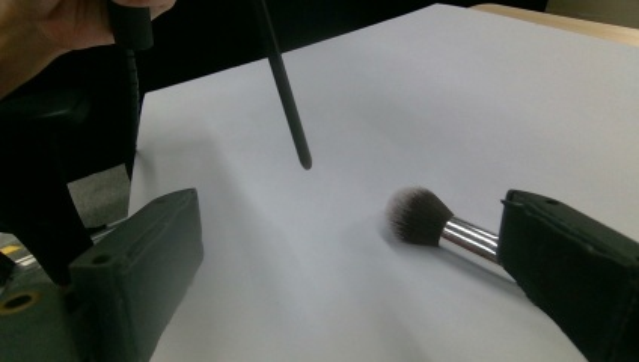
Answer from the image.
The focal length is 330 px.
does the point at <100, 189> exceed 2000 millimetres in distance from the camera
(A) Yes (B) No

(B) No

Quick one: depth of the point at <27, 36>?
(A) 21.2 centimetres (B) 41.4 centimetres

(A) 21.2 centimetres

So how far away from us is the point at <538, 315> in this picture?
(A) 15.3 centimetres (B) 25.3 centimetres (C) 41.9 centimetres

(A) 15.3 centimetres

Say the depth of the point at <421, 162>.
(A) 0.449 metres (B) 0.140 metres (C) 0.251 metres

(C) 0.251 metres

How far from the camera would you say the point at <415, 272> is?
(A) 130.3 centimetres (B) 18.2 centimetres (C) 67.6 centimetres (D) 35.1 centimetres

(B) 18.2 centimetres

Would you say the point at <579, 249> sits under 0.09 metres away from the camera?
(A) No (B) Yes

(B) Yes

